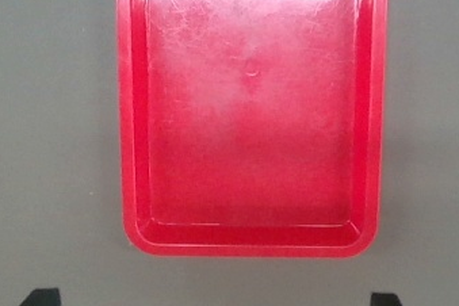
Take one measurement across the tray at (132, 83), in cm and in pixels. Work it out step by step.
Physical size ≈ 26.5 cm
Edge pixels: (120, 90), (384, 93)
Apparent size = √((384 − 120)² + (93 − 90)²) = 264 px
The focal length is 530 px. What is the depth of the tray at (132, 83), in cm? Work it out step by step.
Depth = focal length × physical size / apparent size = 530 × 26.5 / 264 = 53.2 cm
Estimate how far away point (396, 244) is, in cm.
57.5
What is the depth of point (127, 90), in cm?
52.6
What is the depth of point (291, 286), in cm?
58.4
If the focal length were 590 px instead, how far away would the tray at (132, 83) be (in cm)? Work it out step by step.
Depth = focal length × physical size / apparent size = 590 × 26.5 / 264 = 59.2 cm
